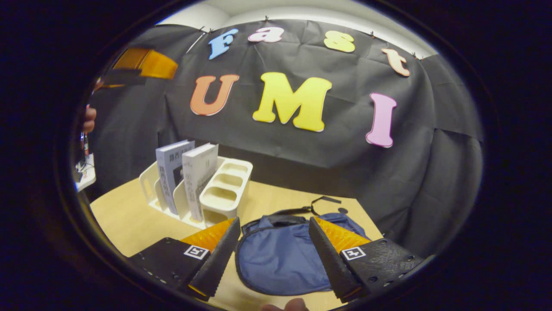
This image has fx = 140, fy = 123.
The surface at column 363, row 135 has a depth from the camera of 22.5 inches.
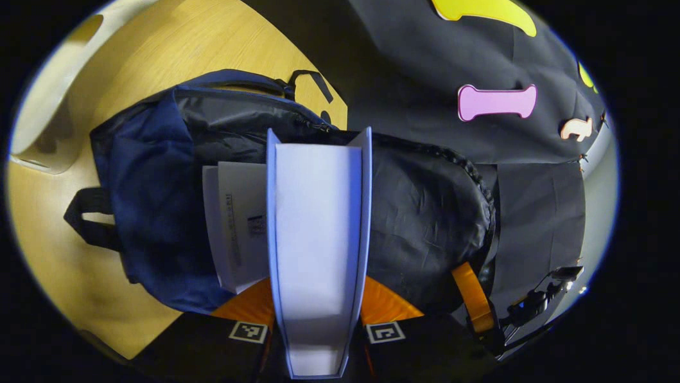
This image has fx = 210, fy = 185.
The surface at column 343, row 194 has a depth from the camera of 3.6 inches.
